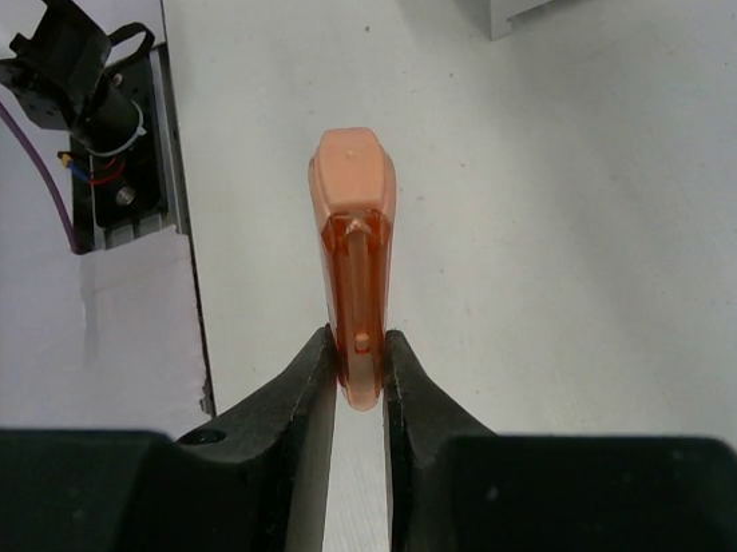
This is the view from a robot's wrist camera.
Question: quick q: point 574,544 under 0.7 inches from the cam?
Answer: no

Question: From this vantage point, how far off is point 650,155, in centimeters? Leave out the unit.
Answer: 39.9

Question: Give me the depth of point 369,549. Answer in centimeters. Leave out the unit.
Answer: 34.8

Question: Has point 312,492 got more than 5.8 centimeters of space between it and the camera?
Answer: yes

